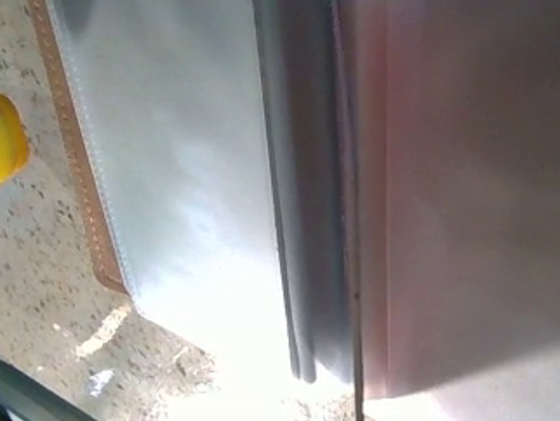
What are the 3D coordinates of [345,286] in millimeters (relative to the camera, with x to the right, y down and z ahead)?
(12, 14, 127)

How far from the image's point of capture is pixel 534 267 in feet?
0.307

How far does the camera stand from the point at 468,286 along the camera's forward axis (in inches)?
4.09

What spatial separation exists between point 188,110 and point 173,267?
43 millimetres

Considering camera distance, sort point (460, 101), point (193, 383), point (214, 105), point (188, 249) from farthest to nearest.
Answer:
1. point (193, 383)
2. point (188, 249)
3. point (214, 105)
4. point (460, 101)

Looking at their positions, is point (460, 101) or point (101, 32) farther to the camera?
point (101, 32)

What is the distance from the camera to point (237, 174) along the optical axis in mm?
123

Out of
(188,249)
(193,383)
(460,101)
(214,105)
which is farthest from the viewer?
(193,383)

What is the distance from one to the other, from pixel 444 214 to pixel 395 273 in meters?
0.018

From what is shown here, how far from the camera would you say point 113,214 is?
160 millimetres

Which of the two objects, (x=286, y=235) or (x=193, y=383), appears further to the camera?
(x=193, y=383)

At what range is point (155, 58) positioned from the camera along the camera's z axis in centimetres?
12.3

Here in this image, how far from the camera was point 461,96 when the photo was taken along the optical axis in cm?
8.9

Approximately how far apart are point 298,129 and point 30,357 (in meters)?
0.225

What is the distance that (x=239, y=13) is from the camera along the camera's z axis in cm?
10.5

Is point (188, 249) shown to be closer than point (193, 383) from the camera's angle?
Yes

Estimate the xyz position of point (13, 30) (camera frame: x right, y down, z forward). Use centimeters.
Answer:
(-6.7, -4.5, 17.8)

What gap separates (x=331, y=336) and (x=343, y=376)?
0.011m

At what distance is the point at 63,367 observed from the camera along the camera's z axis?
0.905 feet

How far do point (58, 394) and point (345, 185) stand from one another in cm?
22.3

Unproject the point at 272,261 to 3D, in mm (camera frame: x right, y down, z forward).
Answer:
(-1, 10, 129)

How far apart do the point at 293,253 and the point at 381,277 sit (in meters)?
0.017

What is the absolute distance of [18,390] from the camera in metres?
0.333
